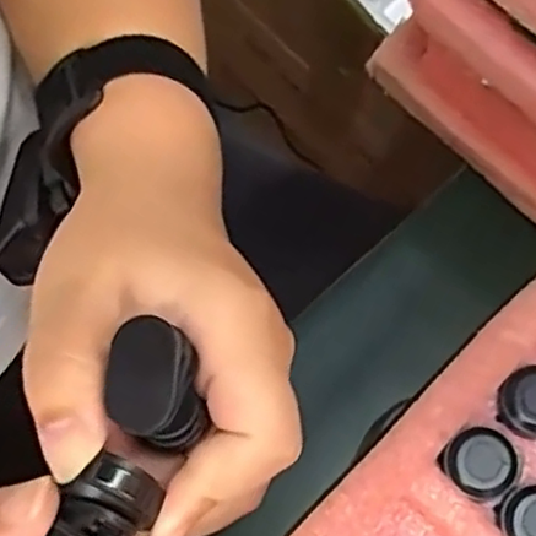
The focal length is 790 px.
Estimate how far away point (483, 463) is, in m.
0.311
